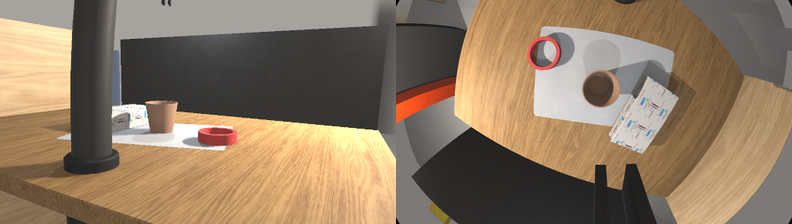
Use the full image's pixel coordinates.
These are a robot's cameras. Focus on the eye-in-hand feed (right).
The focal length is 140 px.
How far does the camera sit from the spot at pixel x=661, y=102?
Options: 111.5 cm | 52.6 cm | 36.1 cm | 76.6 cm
36.1 cm
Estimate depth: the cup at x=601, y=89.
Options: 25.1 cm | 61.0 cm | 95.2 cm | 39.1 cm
39.1 cm
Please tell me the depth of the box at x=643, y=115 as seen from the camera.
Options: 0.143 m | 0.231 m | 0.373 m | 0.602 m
0.373 m
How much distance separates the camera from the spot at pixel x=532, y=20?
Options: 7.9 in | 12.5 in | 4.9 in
12.5 in
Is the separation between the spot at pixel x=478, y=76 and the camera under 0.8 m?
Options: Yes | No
Yes
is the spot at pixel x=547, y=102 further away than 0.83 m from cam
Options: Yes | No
No
